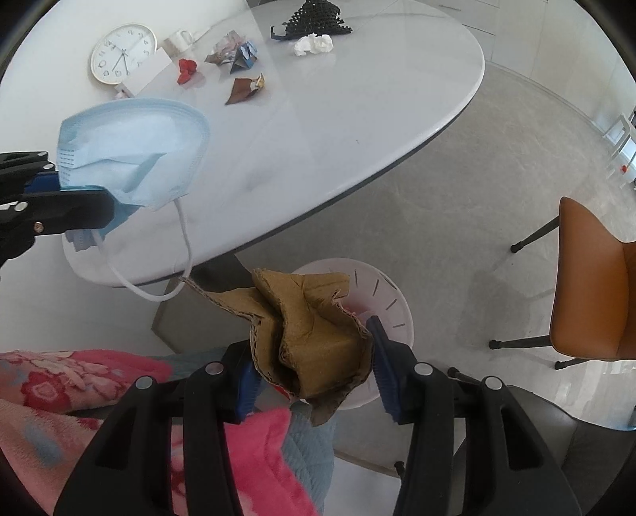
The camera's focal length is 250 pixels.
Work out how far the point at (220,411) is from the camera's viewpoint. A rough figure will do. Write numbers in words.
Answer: Six centimetres
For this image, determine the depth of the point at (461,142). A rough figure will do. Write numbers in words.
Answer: One hundred centimetres
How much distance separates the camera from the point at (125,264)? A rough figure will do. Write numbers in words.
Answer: Twenty-four centimetres
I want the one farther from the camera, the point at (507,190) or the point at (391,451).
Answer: The point at (507,190)
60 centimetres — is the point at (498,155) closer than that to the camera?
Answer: No
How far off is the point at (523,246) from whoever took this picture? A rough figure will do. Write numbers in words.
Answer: Seventy-four centimetres
